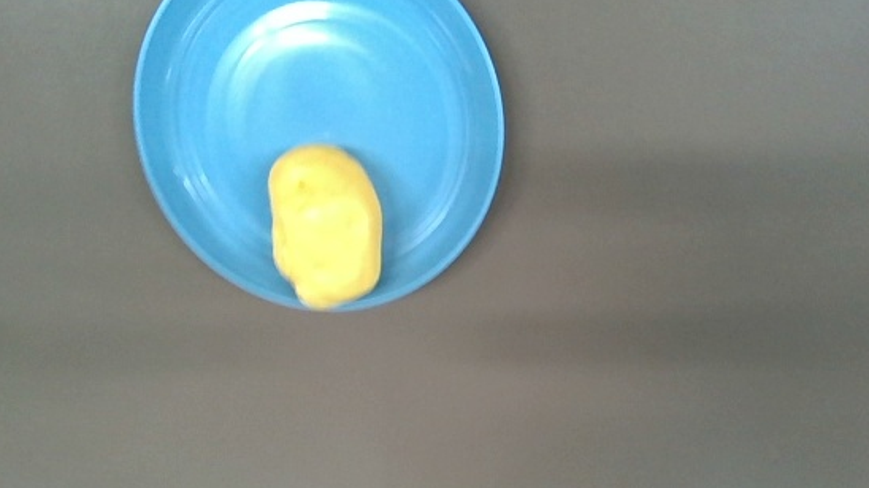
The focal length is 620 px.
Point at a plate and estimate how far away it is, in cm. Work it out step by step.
Location: (395, 68)
Edge pixels: (133, 125), (505, 125)
Size in pixels = 505 - 133 = 372 px
Physical size ≈ 20.1 cm
Depth = focal length * physical size / size in pixels = 620 * 20.1 / 372 = 33.5 cm
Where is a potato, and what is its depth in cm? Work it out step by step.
Location: (325, 225)
Edge pixels: (321, 144), (332, 308)
Size in pixels = sqrt((332 - 321)^2 + (308 - 144)^2) = 164 px
Physical size ≈ 9.1 cm
Depth = focal length * physical size / size in pixels = 620 * 9.1 / 164 = 34.4 cm
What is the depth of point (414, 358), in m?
0.41
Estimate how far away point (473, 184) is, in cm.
34.9
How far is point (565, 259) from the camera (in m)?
0.38
